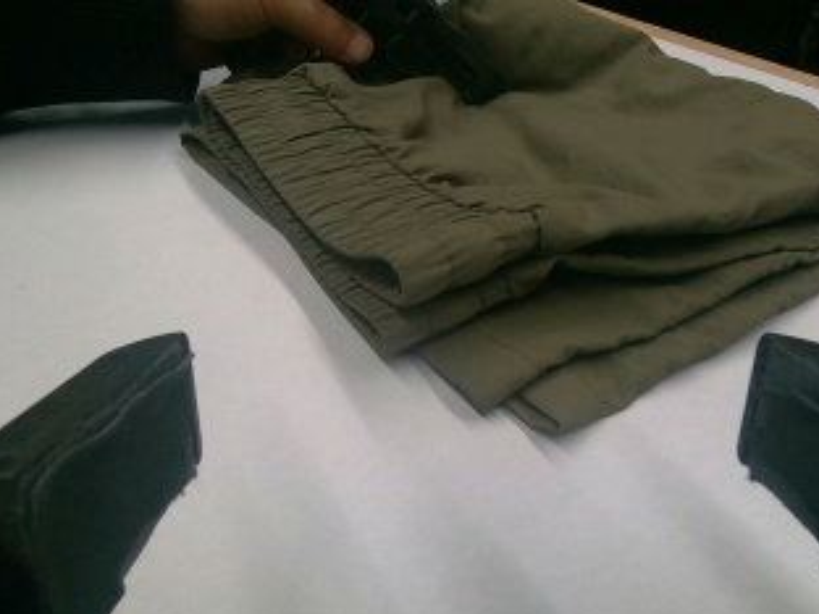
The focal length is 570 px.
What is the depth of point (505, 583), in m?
0.139
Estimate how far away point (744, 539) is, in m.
0.150
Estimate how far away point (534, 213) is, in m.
0.186
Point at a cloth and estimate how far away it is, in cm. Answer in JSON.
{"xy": [557, 234], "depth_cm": 18.2}
